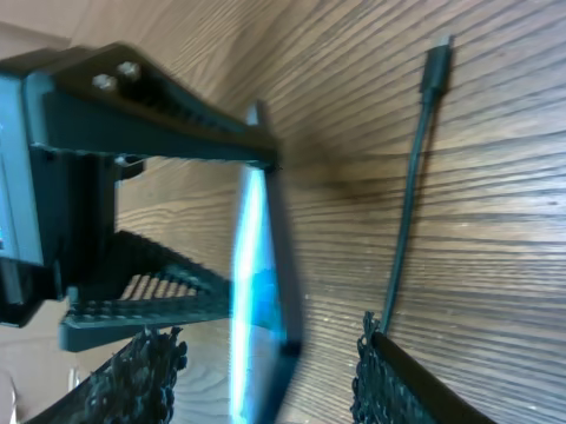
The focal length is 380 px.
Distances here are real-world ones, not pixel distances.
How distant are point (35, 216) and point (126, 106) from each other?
0.049 m

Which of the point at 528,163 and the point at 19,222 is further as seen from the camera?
the point at 528,163

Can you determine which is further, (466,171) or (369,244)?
(369,244)

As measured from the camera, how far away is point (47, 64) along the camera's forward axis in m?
0.111

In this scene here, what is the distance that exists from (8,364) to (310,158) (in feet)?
2.562

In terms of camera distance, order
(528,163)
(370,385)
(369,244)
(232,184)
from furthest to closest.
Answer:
1. (232,184)
2. (369,244)
3. (528,163)
4. (370,385)

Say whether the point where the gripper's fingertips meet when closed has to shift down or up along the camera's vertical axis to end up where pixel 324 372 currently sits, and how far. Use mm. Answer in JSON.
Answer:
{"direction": "down", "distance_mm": 67}

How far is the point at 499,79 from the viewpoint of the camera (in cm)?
16.2

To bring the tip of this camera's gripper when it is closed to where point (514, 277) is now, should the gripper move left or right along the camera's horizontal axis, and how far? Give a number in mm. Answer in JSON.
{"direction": "right", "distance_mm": 98}

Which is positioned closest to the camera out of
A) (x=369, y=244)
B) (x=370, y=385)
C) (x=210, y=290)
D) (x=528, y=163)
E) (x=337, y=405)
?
(x=370, y=385)

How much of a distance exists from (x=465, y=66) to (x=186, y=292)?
167 millimetres

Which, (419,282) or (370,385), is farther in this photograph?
(419,282)

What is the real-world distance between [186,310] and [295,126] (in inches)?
5.61

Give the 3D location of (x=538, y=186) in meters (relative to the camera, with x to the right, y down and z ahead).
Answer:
(0.100, -0.010, 0.152)

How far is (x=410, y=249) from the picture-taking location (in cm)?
19.4

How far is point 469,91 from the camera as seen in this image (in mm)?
171

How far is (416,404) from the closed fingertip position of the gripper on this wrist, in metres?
0.041

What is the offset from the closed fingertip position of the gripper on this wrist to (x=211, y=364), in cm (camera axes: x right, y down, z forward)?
(-6.2, 10.6, 25.5)

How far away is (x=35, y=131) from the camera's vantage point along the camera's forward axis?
0.109m

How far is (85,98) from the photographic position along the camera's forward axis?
10.8 centimetres

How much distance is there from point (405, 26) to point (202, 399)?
0.354 m

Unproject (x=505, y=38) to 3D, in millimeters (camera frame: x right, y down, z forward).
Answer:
(92, -72, 159)

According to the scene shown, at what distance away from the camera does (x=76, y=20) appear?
697mm

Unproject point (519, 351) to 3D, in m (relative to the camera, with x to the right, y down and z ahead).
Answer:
(0.097, 0.057, 0.159)

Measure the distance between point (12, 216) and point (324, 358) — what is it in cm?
18.9

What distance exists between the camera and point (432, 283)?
0.187 metres

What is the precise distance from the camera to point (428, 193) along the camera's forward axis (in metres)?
0.186
